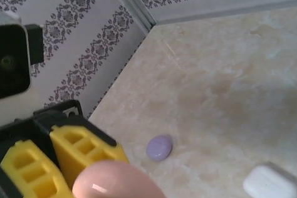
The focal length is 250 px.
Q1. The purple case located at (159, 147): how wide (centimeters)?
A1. That'd be about 4.7 cm.

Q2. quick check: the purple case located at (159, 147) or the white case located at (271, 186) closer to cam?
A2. Closer: the white case

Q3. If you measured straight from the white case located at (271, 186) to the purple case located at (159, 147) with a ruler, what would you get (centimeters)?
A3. They're about 19.6 cm apart.

